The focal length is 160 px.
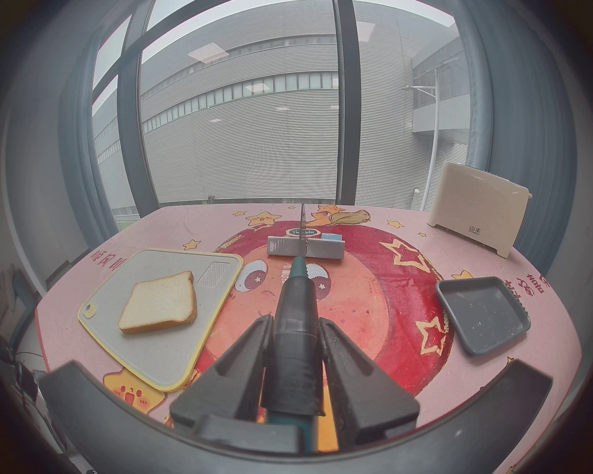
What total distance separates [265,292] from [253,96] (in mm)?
909

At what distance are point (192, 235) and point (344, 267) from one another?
300 millimetres

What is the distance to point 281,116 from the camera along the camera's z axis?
669 millimetres

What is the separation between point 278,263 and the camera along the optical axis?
223 mm

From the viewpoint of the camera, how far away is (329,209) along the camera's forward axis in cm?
40.7

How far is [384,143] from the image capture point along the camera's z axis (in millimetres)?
613

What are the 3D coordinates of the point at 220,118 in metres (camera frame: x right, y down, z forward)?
(-0.410, -0.650, 0.699)

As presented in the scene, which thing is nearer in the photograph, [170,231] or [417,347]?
[417,347]

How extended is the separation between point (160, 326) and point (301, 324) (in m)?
0.160

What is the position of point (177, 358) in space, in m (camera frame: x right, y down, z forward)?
(-0.104, 0.107, 0.099)

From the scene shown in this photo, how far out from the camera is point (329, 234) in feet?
0.951

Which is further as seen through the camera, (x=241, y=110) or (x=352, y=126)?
(x=241, y=110)

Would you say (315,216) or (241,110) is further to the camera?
(241,110)

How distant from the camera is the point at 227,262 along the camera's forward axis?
220 mm

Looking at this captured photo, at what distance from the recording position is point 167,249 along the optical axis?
0.845 ft

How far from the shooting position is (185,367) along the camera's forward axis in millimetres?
94

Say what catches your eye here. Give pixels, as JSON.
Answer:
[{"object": "dark square plate", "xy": [483, 311]}, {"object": "knife holder", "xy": [305, 247]}, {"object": "cream toaster", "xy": [479, 206]}]

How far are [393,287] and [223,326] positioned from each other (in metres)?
0.198
